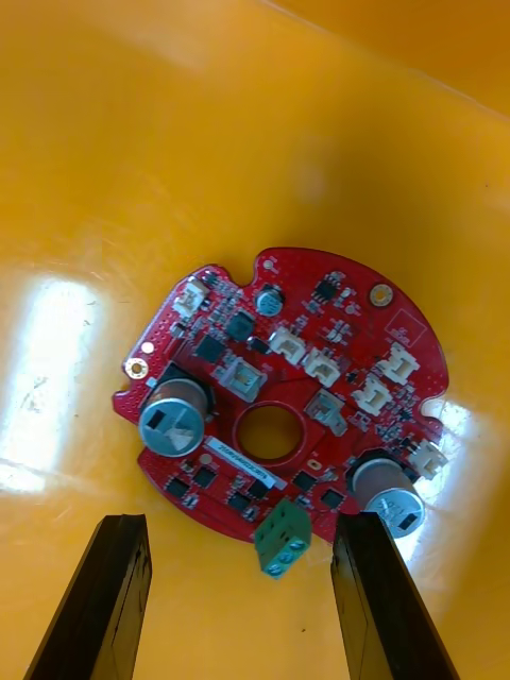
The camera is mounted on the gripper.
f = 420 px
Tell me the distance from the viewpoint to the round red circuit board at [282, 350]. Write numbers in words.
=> Eleven centimetres.
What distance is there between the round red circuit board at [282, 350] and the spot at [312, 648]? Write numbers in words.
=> Eleven centimetres.
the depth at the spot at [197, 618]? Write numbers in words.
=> Fourteen centimetres.
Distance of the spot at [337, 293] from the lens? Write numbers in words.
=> Eleven centimetres.
